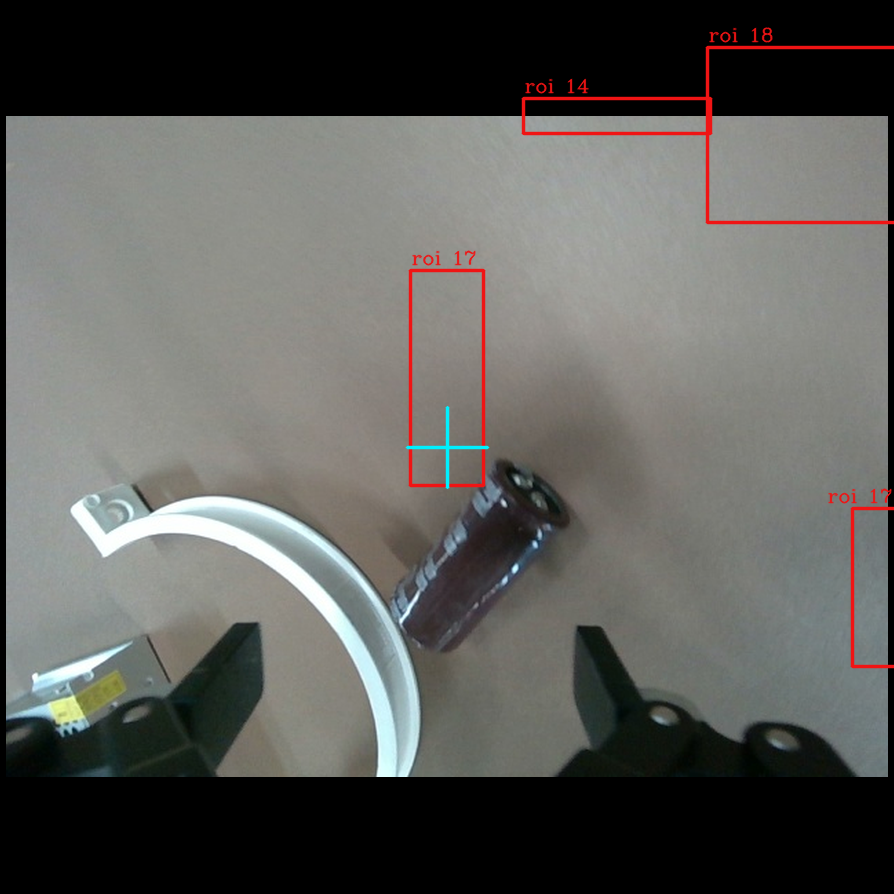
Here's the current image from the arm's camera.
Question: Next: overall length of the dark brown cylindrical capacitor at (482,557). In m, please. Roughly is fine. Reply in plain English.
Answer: Looks like 0.07 metres.

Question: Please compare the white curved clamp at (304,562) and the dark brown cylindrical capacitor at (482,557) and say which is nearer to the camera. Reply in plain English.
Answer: The dark brown cylindrical capacitor, I think.

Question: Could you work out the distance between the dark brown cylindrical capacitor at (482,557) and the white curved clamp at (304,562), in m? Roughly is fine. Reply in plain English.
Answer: About 0.07 metres, straight-line.

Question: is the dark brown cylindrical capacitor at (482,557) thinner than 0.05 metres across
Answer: Yes.

